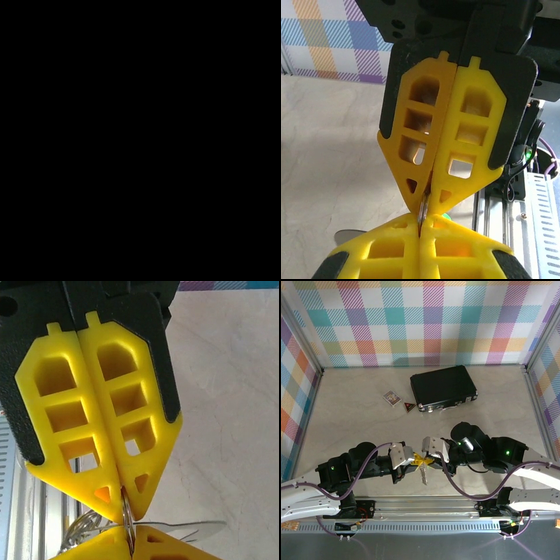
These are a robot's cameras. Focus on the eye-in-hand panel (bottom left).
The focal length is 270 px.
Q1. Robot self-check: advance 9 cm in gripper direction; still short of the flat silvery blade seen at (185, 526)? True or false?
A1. true

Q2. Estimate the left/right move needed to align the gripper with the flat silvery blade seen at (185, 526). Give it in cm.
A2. right 7.7 cm

